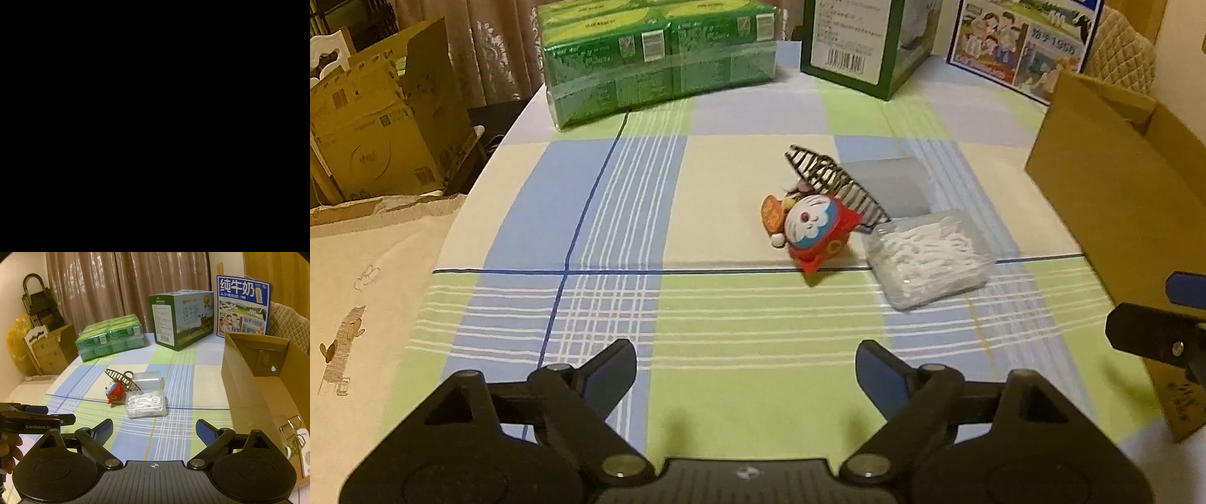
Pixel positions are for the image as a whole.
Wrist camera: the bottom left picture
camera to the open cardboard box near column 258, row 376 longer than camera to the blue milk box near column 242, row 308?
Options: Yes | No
No
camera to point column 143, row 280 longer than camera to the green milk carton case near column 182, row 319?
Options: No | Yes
Yes
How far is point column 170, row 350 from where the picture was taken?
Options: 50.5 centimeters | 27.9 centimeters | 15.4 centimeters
50.5 centimeters
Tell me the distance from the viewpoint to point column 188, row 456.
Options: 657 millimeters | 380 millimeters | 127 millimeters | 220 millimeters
220 millimeters
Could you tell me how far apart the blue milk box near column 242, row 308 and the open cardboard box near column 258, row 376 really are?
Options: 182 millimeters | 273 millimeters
273 millimeters
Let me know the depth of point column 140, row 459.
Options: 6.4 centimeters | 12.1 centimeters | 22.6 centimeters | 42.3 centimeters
22.6 centimeters
